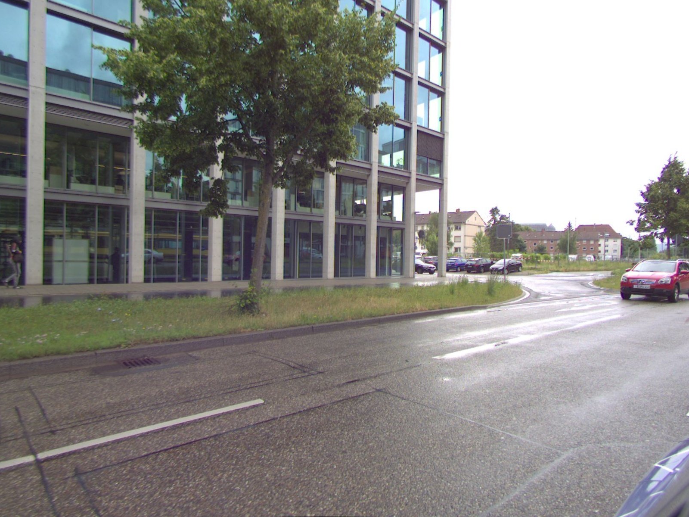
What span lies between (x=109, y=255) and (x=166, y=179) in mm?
12540

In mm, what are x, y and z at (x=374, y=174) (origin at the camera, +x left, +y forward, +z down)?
(-1992, 28330, -5325)

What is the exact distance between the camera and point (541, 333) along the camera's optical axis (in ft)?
28.8

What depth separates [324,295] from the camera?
45.4 ft

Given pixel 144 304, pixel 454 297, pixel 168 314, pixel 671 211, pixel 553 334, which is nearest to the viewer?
pixel 553 334

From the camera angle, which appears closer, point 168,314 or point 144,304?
point 168,314

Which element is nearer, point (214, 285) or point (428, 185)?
point (214, 285)

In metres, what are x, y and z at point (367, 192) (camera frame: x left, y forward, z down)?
(-1.48, 28.45, -4.23)

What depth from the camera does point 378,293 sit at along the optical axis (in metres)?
15.5

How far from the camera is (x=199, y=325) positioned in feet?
26.4

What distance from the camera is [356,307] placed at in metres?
11.0

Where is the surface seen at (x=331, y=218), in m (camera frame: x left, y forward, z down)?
(0.79, 25.85, -2.35)

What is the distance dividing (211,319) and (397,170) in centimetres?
2334

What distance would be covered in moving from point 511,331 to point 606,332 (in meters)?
1.95

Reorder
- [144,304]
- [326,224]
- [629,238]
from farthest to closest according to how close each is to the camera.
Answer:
[629,238]
[326,224]
[144,304]

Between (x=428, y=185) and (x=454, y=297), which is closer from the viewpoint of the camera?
(x=454, y=297)

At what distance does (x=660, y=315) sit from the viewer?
12.1 m

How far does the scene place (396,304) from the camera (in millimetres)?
12078

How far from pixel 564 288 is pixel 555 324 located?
13.9 m

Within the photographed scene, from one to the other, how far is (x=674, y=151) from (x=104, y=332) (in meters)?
44.8

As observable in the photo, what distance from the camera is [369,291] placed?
1603 cm

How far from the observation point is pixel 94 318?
8.94 meters

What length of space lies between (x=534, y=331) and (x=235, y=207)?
18.1 m
